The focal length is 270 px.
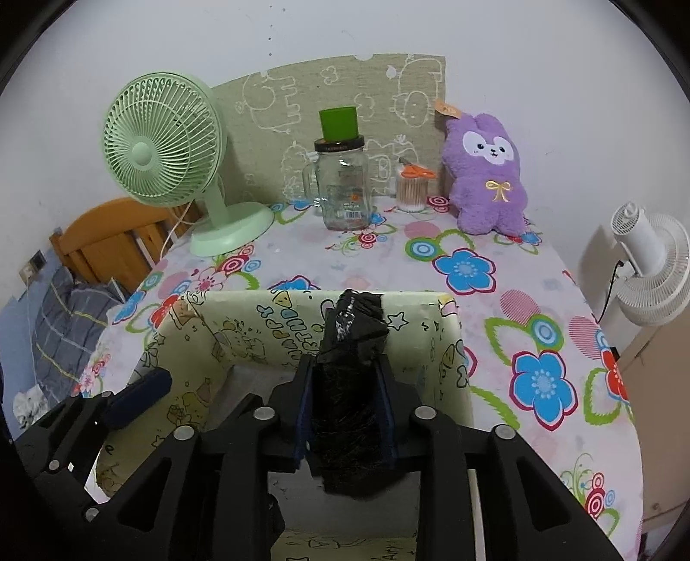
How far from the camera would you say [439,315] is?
0.494 feet

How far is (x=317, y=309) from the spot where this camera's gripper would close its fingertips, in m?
0.051

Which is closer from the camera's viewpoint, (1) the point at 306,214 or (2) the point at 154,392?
(2) the point at 154,392

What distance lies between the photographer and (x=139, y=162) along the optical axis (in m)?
0.246

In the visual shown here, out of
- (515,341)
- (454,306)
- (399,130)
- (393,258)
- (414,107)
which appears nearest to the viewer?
(454,306)

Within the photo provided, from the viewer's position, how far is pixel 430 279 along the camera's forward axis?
1.006ft

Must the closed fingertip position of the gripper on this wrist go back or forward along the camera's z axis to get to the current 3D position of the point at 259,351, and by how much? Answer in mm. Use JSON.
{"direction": "forward", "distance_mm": 74}

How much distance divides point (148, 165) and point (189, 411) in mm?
315

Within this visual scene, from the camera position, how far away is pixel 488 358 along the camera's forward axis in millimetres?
219

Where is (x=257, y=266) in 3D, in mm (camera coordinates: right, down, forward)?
(-124, -42, 370)

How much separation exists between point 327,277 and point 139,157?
0.315 m

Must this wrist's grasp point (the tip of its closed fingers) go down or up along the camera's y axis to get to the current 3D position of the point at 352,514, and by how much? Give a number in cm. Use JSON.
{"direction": "down", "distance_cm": 11.5}

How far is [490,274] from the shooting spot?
0.989ft

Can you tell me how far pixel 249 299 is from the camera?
0.562 ft

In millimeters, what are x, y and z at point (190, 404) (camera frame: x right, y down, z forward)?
(-119, 85, 171)

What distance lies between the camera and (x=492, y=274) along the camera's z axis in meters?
0.301

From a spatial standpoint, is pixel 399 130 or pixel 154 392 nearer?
pixel 154 392

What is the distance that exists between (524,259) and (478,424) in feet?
0.849

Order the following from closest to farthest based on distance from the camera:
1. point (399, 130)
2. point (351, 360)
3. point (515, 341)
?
point (351, 360) → point (515, 341) → point (399, 130)

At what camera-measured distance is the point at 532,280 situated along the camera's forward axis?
0.284 m

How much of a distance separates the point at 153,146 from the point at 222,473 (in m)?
0.370

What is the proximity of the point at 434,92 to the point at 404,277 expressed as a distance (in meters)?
0.347

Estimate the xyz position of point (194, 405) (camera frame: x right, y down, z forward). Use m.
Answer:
(-0.119, 0.087, 0.176)

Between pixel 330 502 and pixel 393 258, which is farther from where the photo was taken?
pixel 393 258

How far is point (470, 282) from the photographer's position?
0.967 ft

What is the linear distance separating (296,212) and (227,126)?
242mm

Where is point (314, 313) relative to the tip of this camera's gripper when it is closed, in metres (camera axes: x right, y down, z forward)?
(-0.020, -0.025, 0.041)
